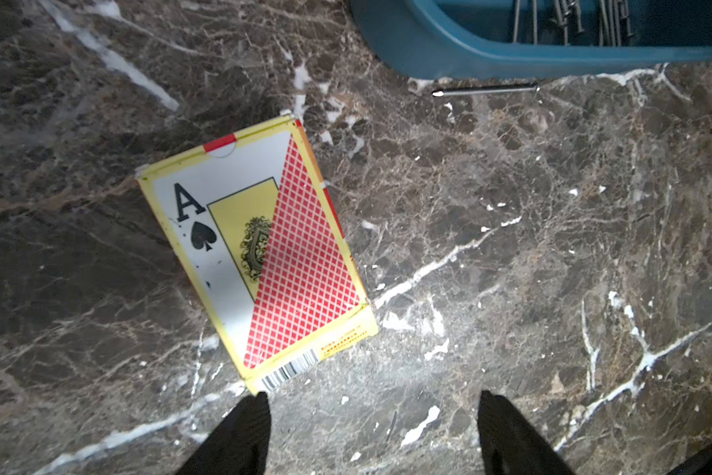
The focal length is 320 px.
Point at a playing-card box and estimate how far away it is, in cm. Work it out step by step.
Location: (239, 197)
Edges: (214, 140), (306, 368)
Size in the image = √((306 - 214)² + (368 - 140)²) = 246 px
True size ≈ 10.2 cm
Depth = focal length · true size / size in the image = 320 · 10.2 / 246 = 13.3 cm
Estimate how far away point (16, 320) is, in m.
0.127
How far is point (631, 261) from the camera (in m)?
0.256
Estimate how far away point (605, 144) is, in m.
0.236
